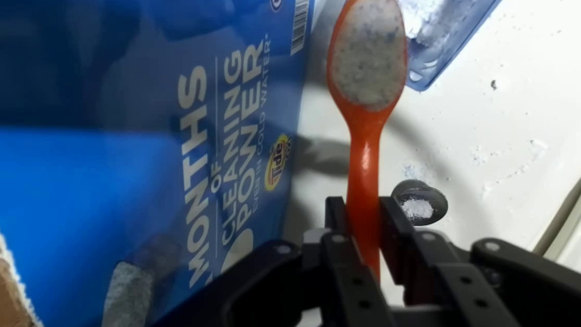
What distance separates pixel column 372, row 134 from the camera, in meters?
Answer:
about 0.162 m
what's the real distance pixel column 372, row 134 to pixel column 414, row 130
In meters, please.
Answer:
about 0.143 m
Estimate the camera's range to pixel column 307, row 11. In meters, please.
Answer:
about 0.261 m
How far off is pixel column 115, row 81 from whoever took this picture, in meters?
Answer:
about 0.122 m
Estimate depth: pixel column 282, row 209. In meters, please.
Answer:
about 0.354 m
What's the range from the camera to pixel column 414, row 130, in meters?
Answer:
about 0.291 m
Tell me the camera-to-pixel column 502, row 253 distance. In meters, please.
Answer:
about 0.115 m
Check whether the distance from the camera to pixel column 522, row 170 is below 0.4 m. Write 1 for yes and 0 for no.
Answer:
1
